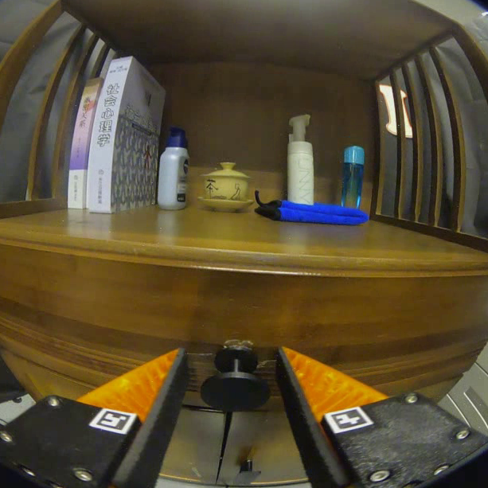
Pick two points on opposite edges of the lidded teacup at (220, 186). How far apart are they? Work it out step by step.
Physical size ≈ 6.7 cm
Edge pixels: (203, 185), (249, 188)
Size in pixels = √((249 − 203)² + (188 − 185)²) = 46 px
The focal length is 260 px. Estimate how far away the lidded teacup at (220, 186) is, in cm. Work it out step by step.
Depth = focal length × physical size ÷ size in pixels = 260 × 6.7 ÷ 46 = 37.9 cm
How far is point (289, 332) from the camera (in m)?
0.156
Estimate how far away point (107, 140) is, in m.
0.266
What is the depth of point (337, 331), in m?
0.156
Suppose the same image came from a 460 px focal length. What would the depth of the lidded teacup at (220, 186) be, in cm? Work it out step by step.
Depth = focal length × physical size ÷ size in pixels = 460 × 6.7 ÷ 46 = 67.0 cm
